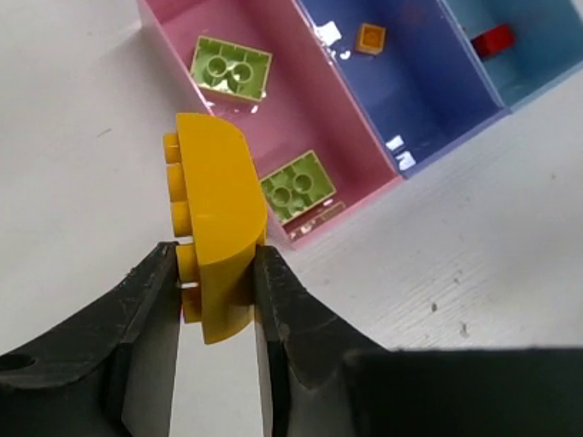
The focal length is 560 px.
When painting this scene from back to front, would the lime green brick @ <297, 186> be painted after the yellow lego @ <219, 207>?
no
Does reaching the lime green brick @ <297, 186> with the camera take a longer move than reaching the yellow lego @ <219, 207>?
yes
